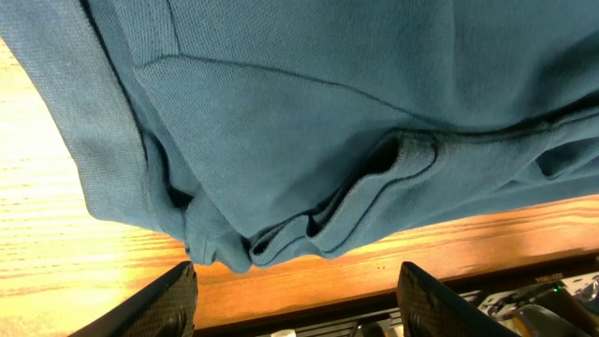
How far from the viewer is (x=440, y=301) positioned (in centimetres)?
6.8

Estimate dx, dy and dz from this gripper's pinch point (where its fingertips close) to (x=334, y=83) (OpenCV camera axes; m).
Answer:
(0.016, -0.071, 0.039)

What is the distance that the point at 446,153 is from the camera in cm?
16.6

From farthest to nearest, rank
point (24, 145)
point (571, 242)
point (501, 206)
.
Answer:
point (571, 242)
point (501, 206)
point (24, 145)

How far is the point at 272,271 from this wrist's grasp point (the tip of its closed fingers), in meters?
0.194

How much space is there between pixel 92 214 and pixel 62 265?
73 millimetres

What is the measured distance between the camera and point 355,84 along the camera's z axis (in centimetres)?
13.7

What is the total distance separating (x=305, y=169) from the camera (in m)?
0.167

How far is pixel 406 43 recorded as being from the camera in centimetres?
13.2

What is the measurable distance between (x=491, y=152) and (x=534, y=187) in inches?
4.68

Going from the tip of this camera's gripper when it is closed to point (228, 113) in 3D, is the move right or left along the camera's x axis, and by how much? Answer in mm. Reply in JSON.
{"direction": "left", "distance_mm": 30}

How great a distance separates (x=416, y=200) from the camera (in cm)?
18.7

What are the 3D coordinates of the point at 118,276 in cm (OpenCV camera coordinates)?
(-14.1, 8.4, 23.4)

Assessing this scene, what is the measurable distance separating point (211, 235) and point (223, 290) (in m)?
0.116

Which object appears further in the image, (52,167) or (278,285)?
(278,285)

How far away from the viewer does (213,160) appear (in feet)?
0.489

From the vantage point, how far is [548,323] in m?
0.374

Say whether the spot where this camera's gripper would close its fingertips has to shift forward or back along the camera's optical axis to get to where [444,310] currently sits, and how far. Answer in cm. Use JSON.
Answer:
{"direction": "back", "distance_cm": 2.9}

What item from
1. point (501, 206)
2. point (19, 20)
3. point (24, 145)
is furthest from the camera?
point (501, 206)

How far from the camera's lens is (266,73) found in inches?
4.94

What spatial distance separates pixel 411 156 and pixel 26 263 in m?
0.257

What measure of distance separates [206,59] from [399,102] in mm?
92

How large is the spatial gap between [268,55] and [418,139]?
92 mm

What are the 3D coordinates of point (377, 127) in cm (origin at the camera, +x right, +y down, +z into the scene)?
(4.0, -2.2, 15.8)

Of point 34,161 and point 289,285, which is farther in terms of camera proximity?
point 289,285

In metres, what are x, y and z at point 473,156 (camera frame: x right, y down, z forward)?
(0.100, -0.007, 0.174)

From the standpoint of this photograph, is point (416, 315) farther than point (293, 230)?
No
